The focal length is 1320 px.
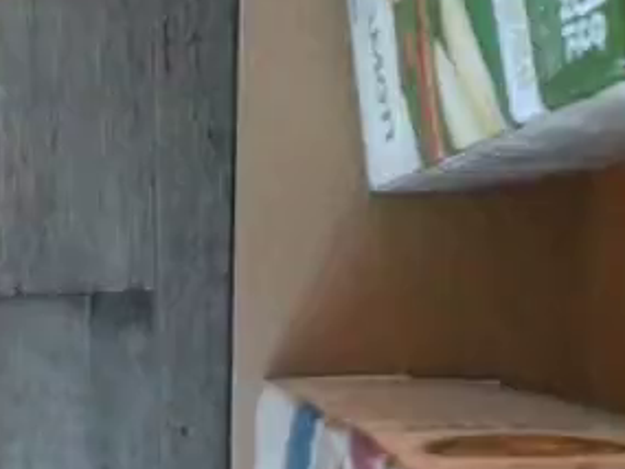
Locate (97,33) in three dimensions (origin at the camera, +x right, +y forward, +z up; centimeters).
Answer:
(-7.4, 45.2, 6.9)

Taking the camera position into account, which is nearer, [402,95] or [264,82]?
[402,95]

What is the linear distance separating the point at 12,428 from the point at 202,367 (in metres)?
0.067

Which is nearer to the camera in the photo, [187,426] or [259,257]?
[259,257]

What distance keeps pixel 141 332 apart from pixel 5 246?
55 mm

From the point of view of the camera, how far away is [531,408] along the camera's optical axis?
0.839ft

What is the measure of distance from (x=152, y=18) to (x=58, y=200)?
0.233ft

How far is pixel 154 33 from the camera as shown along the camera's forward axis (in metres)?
0.454

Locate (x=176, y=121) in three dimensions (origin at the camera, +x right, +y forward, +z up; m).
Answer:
(-0.047, 0.453, 0.039)

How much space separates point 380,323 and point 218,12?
14.1cm

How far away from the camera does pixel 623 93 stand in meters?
0.187

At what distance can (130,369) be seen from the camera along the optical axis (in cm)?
44.6

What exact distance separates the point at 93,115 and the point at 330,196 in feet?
0.374

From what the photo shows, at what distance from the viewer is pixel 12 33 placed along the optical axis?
1.474 feet

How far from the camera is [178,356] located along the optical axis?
44.8 centimetres

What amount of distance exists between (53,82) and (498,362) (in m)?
0.182

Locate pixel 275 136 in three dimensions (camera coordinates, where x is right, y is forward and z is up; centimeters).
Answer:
(-1.1, 37.5, 2.8)

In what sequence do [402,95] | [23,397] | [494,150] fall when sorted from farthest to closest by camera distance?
[23,397]
[402,95]
[494,150]

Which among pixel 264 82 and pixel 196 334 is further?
pixel 196 334

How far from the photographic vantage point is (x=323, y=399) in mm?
292

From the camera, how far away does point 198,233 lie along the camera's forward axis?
451 mm

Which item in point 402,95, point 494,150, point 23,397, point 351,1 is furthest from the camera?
point 23,397

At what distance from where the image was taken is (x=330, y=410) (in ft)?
0.874
